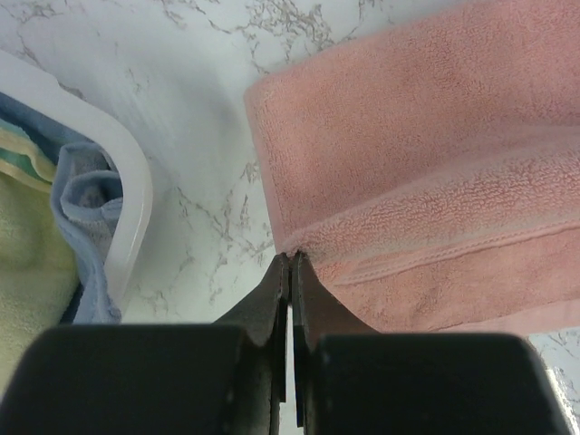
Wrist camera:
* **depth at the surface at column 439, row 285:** 9.2 inches
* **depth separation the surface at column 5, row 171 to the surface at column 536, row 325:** 1.5 inches
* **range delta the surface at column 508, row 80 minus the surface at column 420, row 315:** -2.0 inches
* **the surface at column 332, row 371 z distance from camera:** 1.3 inches
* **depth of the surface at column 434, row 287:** 9.2 inches
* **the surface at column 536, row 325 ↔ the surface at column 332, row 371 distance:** 10.4 inches
